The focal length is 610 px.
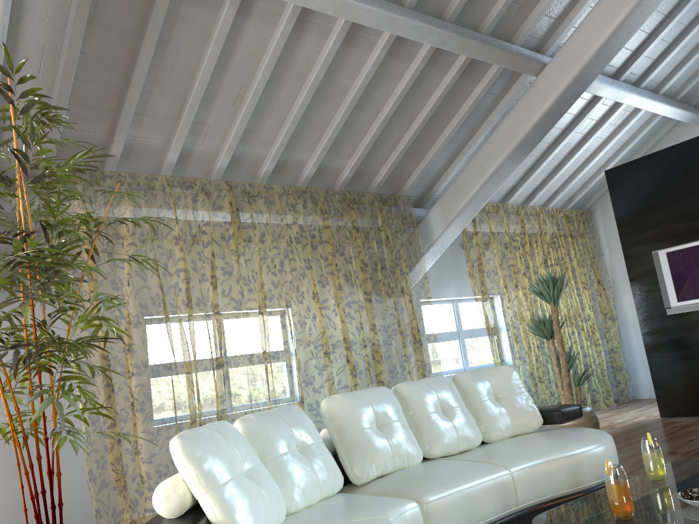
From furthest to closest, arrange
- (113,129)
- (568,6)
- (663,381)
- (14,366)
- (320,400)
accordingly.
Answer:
(320,400)
(663,381)
(568,6)
(113,129)
(14,366)

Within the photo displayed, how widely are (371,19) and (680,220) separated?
3757 mm

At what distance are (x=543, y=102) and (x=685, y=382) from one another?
306 cm

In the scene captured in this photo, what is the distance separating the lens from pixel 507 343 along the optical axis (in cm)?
1235

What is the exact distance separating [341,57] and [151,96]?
1435mm

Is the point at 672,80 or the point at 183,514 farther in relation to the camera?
the point at 672,80

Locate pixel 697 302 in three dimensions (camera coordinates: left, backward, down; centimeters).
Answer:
(-329, -572, 38)

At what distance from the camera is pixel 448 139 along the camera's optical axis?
587 centimetres

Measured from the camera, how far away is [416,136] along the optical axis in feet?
18.9

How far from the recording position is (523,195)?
751cm

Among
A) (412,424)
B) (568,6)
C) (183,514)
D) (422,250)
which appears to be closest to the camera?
(183,514)

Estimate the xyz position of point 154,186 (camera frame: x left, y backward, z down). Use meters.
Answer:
(3.25, -10.10, -1.26)

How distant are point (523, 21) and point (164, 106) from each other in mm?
3034

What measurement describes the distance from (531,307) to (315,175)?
13.6 m

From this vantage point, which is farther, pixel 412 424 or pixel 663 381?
pixel 663 381

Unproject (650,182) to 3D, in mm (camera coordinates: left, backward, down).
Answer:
(-3043, -6112, -803)

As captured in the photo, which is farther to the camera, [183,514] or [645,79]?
[645,79]

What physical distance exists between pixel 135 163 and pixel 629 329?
653 cm

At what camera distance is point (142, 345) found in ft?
30.7

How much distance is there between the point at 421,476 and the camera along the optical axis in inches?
106

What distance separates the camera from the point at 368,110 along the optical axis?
17.0ft

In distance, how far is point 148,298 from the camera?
9.69 meters

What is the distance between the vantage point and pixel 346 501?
98.3 inches
